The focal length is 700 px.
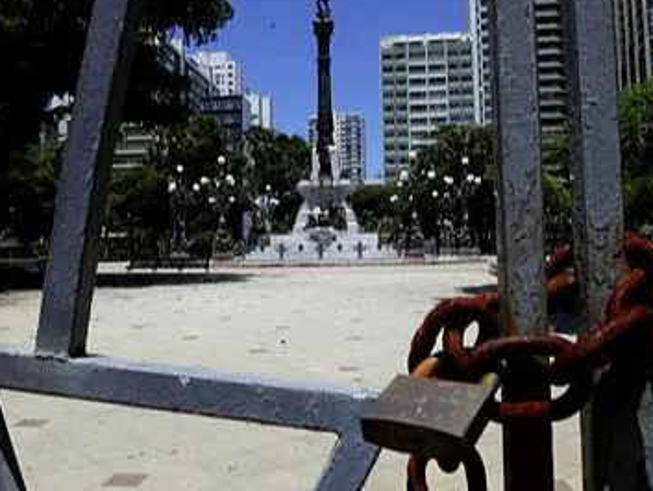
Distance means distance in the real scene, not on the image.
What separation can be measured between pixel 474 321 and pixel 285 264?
3380 cm

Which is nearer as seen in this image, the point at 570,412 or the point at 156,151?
the point at 570,412

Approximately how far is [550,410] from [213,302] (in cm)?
1589

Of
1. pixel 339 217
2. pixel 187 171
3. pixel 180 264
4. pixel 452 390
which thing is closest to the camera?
pixel 452 390

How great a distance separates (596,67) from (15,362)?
1.01 meters

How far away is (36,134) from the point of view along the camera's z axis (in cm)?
2302

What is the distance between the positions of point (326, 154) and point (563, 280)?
4614 cm

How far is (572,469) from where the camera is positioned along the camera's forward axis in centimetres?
502

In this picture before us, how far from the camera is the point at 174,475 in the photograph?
16.4 ft

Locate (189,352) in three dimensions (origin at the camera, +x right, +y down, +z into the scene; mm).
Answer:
(-1920, 1493, 9799)

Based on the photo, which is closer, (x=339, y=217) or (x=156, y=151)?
(x=339, y=217)

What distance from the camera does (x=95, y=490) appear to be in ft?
15.5

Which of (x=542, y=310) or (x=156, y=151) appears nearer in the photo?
(x=542, y=310)

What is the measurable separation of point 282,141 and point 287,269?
1732 inches

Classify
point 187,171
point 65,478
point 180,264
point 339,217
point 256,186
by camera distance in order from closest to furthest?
point 65,478 < point 180,264 < point 339,217 < point 187,171 < point 256,186

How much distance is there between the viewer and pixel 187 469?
5.10 metres

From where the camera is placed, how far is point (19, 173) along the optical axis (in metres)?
34.9

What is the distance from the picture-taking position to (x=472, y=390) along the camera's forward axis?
2.81 ft

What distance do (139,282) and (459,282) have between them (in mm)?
10561

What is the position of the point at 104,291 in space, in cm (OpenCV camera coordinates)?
(-635, 131, 1990)

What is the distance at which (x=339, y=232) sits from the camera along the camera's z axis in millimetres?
42525

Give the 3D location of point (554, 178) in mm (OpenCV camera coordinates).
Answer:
(15284, -4515, 47065)

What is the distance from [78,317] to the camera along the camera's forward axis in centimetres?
115
